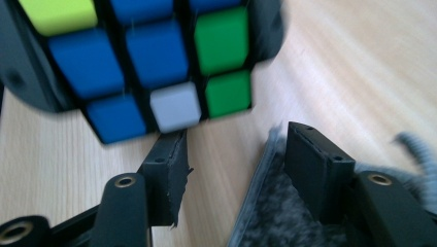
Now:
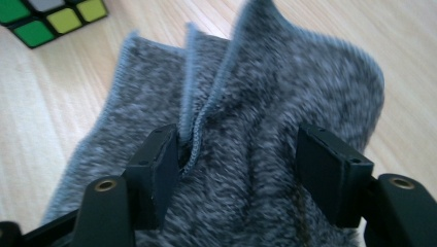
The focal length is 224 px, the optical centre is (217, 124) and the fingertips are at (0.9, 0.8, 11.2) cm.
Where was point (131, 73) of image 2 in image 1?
[271, 183]
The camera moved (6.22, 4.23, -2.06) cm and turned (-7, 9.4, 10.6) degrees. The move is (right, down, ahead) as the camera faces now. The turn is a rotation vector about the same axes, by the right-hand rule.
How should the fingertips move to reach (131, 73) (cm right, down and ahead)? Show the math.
In image 1: (271, 183)
Lens distortion: small
With the camera's turn undone = (271, 183) rotated by (7, -9.4, -10.6) degrees = (240, 146)
Shift in x = 240 - 131 = 109 px
Pixels from centre = 240 - 217 = 23 px
Depth = (focal length · move right - pixels from centre · move ahead) / shift = (224 · 6.22 - 23 · (-2.06)) / 109 = (1393.28 - (-47.38)) / 109 = 1440.66 / 109 = 13.2 cm
Right of the camera = (x - centre x) · depth / focal length = (131 - 217) · 13.2 / 224 = -5.1 cm
Down from the camera = (y - centre y) · depth / focal length = (73 - 124) · 13.2 / 224 = -3.0 cm
Offset = (right, down, depth) - fingertips = (-5.1, -3.0, 13.2) - (0.9, 0.8, 11.2) = (-6.0, -3.8, 2.0) cm
Would closing now pinch that exact spot? no
